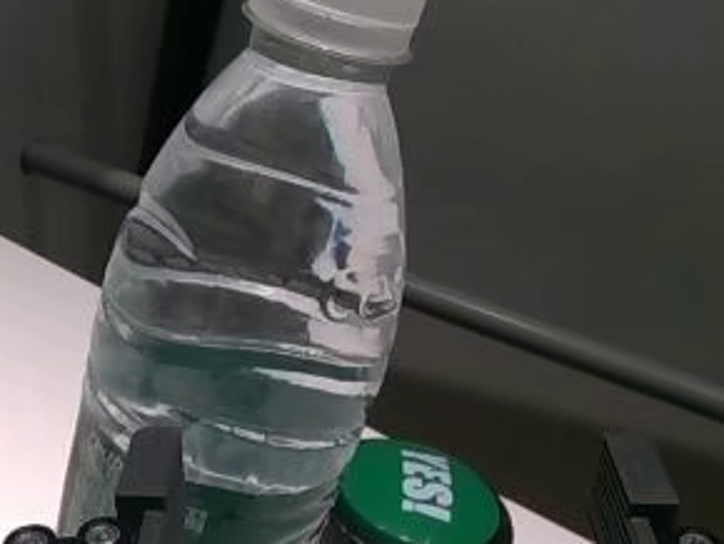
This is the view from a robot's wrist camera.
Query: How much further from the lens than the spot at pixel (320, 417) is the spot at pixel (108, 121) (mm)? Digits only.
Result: 697
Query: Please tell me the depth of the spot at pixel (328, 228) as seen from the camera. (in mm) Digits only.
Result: 169
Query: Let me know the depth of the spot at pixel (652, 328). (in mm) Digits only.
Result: 881
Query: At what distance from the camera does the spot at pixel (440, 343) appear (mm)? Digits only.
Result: 950
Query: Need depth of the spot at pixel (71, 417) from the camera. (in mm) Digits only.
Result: 397
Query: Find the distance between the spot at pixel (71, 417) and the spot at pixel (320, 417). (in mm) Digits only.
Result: 244
